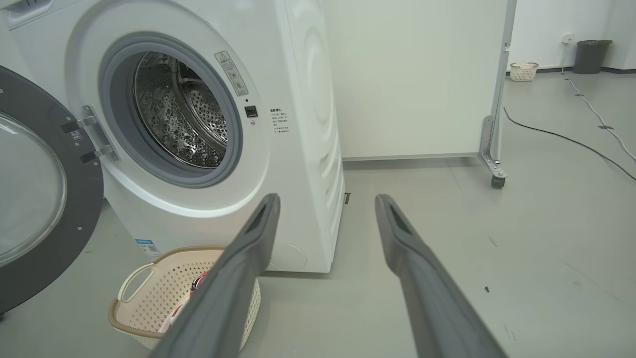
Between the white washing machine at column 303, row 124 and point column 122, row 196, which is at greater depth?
point column 122, row 196
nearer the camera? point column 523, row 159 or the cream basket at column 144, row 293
the cream basket at column 144, row 293
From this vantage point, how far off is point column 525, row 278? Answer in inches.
23.7 inches
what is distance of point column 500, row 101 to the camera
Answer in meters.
0.932 meters
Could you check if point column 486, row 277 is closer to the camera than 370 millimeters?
no
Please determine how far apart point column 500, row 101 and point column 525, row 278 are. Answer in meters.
0.699 meters
